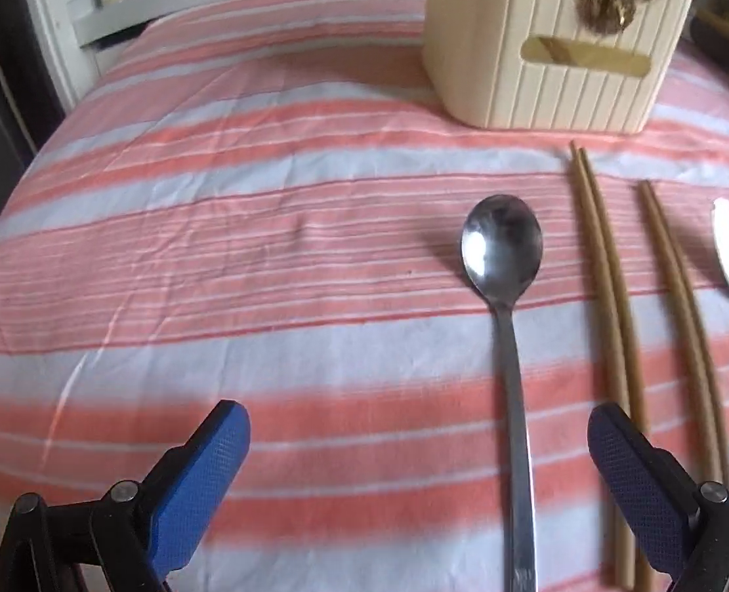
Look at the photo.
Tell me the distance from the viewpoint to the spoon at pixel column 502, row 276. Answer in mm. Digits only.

155

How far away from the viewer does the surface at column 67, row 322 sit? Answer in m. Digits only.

0.161

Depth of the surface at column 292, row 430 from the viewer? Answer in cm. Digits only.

13.2

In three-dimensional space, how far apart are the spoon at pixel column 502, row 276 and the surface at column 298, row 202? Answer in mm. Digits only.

102

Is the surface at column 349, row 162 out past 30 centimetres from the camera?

No.

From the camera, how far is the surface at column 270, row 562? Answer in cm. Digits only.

10.6

